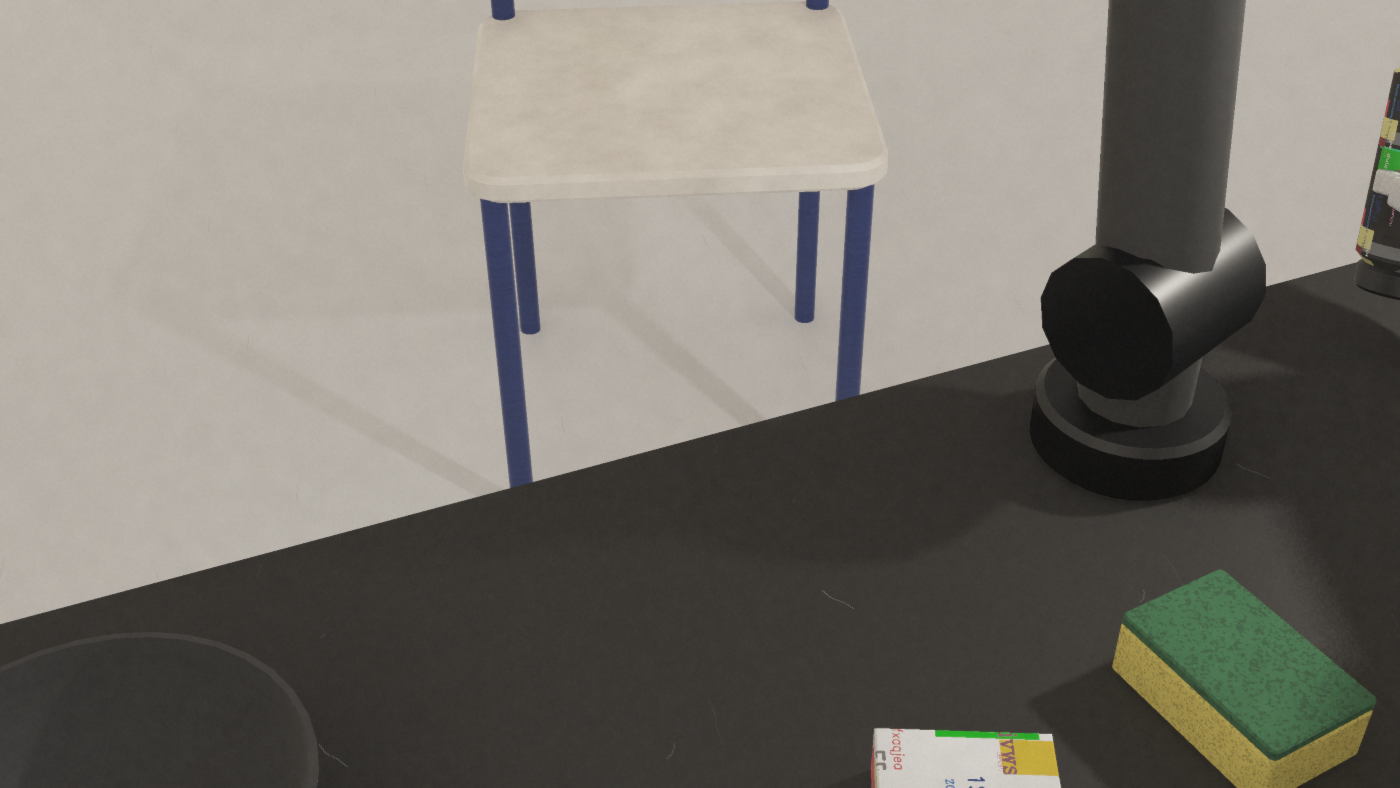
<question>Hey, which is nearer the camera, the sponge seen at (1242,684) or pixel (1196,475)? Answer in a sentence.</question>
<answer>Of the two, the sponge seen at (1242,684) and pixel (1196,475), the one nearest the camera is the sponge seen at (1242,684).</answer>
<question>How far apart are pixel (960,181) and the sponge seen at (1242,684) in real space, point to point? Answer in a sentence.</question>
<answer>The vector from pixel (960,181) to the sponge seen at (1242,684) has a length of 1.897 metres.</answer>
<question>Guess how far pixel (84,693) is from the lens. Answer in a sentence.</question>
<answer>Relative to the camera, pixel (84,693) sits at a depth of 0.670 metres.</answer>
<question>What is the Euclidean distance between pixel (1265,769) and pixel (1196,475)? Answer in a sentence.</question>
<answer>A straight line from pixel (1265,769) to pixel (1196,475) would be 0.201 metres long.</answer>
